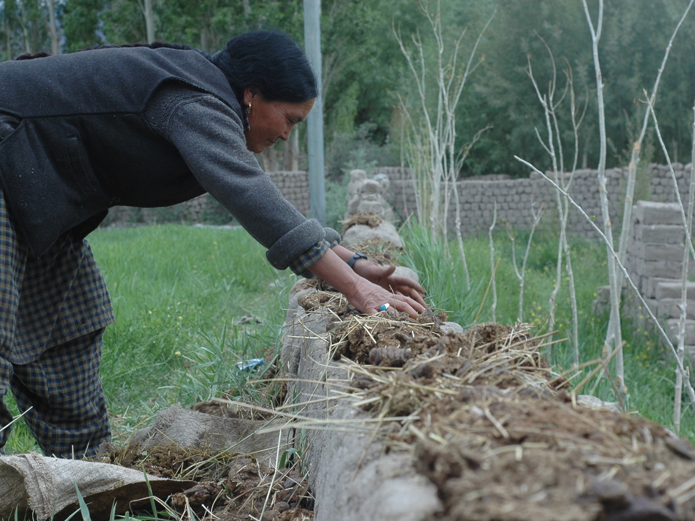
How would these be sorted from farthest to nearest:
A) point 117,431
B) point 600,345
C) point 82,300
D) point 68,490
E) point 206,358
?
point 600,345 → point 206,358 → point 117,431 → point 82,300 → point 68,490

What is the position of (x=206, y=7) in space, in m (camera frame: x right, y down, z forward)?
(-3.34, -5.99, 15.47)

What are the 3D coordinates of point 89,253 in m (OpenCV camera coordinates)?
(-0.95, -0.02, 2.39)

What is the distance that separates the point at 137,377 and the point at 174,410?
1.38 m

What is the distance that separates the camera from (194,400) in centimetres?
280

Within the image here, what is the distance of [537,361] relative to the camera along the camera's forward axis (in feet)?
4.56

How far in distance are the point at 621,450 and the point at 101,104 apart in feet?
5.43

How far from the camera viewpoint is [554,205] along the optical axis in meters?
12.2

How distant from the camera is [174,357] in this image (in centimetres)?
376

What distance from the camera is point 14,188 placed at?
6.11 feet

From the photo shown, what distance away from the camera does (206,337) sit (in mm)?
3420

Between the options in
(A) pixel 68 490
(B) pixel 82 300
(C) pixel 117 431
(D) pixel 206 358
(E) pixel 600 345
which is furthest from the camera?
(E) pixel 600 345

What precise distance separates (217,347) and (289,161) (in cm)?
1520

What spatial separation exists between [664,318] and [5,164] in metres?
5.77

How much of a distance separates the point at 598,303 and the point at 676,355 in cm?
469

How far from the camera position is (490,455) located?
807 mm

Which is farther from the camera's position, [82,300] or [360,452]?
[82,300]

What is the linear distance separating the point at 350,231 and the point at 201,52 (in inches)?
109

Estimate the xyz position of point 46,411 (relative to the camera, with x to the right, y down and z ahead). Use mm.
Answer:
(-1093, 546, 2357)

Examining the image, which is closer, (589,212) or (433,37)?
(589,212)

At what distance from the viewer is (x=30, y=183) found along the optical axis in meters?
1.87

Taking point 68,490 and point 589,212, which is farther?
point 589,212

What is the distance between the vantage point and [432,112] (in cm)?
1759
